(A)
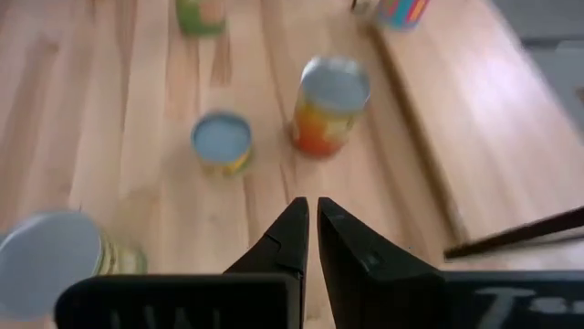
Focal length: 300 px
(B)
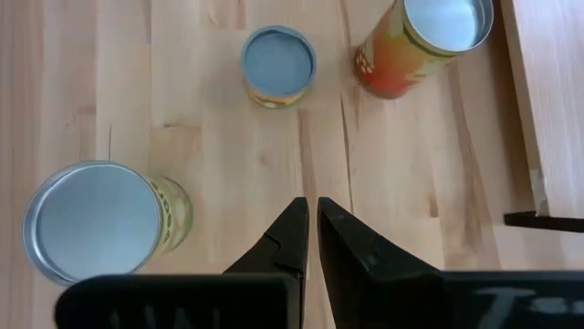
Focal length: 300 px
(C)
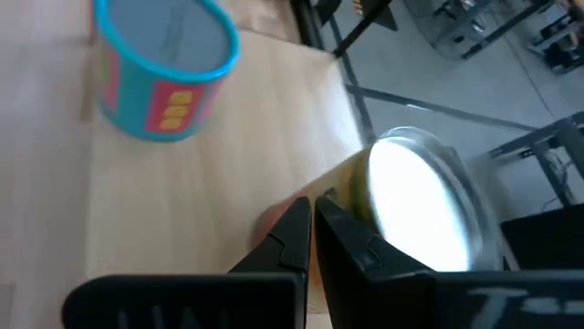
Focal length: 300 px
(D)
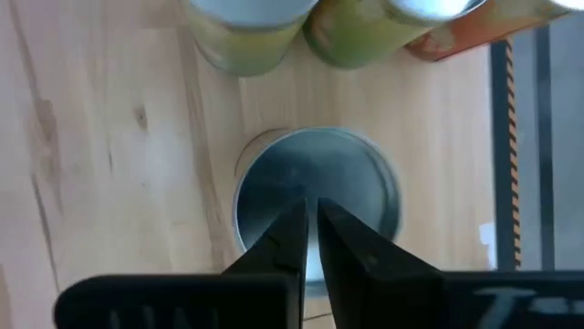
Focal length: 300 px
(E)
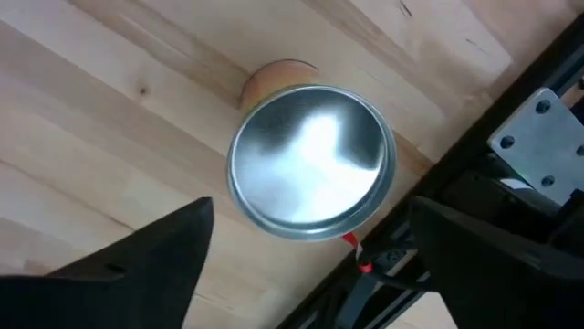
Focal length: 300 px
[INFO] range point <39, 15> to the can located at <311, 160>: 21 cm
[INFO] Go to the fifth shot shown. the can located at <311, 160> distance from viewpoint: 13 cm
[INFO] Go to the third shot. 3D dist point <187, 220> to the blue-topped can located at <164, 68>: 8 cm
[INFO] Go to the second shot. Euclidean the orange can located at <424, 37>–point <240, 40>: 17 cm
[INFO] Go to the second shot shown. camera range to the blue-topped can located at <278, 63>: 26 cm
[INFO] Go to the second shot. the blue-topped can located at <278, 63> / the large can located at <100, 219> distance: 18 cm
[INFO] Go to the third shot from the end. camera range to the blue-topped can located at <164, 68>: 12 cm
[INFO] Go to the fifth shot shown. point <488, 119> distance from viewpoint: 21 cm
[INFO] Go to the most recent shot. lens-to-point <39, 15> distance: 19 cm
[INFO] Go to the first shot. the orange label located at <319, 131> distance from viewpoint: 30 cm
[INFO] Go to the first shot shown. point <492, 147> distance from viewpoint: 33 cm
